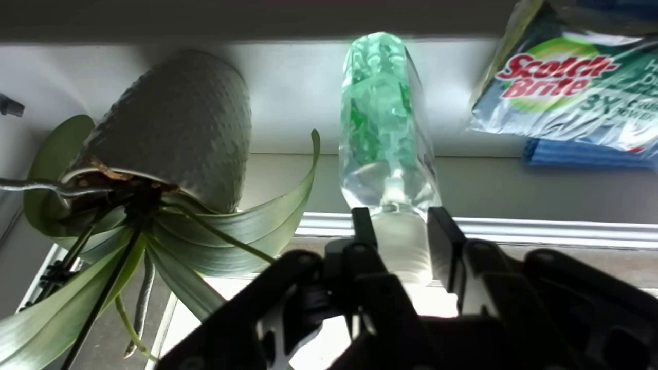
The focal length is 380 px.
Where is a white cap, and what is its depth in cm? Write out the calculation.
Position in the image: (401, 227)
Edges: (397, 213), (407, 283)
Size in pixels = √((407 - 397)² + (283 - 213)²) = 71 px
Physical size ≈ 3.1 cm
Distance from the camera = focal length × physical size / size in pixels = 380 × 3.1 / 71 = 16.6 cm
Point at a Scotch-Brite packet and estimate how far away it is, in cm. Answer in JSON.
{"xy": [567, 89], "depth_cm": 20.4}
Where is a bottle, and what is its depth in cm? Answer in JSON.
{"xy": [389, 185], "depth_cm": 17.4}
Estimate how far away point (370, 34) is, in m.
0.215
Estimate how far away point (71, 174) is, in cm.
17.0
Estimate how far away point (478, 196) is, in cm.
27.4
